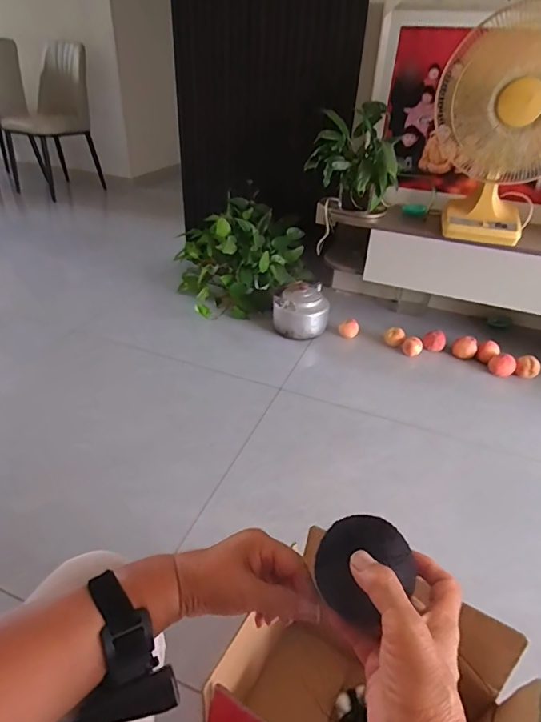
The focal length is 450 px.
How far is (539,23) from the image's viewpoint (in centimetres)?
111.4

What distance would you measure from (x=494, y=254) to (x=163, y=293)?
1215 millimetres

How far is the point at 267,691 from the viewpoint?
70.9 cm

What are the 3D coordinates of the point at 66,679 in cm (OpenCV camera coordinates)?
(-14.6, 22.8, 32.0)

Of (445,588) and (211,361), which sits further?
(211,361)

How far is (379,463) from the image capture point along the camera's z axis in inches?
45.94

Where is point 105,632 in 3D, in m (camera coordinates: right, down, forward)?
(-0.125, 0.205, 0.338)

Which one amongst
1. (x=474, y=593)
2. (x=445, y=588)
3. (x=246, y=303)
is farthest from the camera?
(x=246, y=303)

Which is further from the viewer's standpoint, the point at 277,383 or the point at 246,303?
the point at 246,303

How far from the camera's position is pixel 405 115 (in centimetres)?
153.2

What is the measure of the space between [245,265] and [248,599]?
1.423 meters

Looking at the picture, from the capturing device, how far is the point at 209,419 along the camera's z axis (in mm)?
1300

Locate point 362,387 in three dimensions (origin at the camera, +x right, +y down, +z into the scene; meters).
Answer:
(0.297, 0.083, 1.435)

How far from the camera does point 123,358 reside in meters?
1.515

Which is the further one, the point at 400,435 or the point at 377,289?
the point at 377,289

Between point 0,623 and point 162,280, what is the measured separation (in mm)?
1790

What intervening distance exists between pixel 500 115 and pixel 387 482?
102.3 cm

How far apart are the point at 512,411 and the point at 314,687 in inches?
39.32

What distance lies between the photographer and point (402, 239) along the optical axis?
1467 millimetres

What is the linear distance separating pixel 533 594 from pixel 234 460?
2.250 ft

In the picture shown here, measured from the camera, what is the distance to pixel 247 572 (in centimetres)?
37.4

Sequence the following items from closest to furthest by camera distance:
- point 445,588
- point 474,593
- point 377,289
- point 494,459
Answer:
1. point 445,588
2. point 474,593
3. point 494,459
4. point 377,289

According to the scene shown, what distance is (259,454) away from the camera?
1.145 metres
